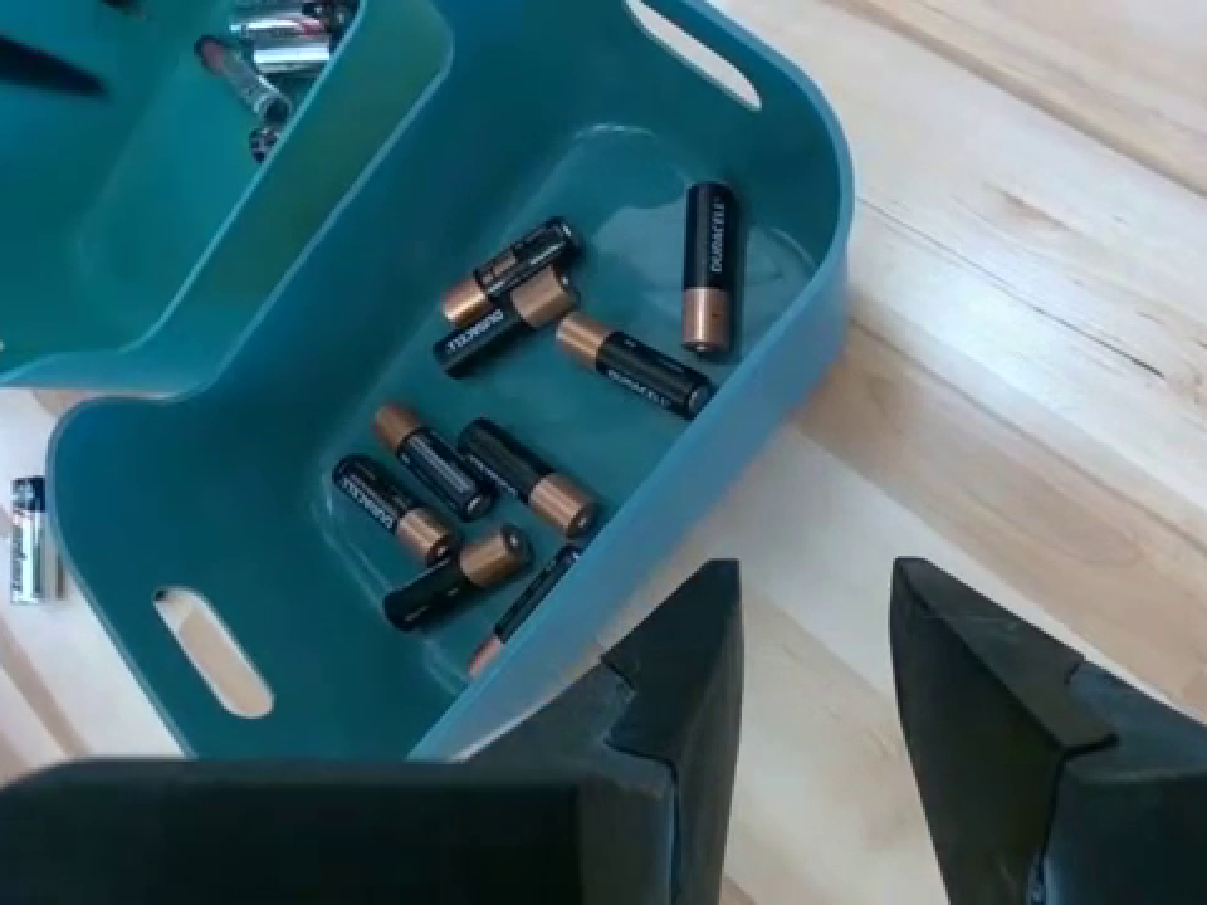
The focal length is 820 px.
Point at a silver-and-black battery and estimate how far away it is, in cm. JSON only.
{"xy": [36, 566], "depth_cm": 31.7}
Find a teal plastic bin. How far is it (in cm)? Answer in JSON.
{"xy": [574, 124], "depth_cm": 26.4}
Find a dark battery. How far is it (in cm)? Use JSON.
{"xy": [401, 514], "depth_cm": 25.9}
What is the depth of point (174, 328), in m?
0.255
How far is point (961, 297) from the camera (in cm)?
22.7
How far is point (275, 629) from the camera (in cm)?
23.4
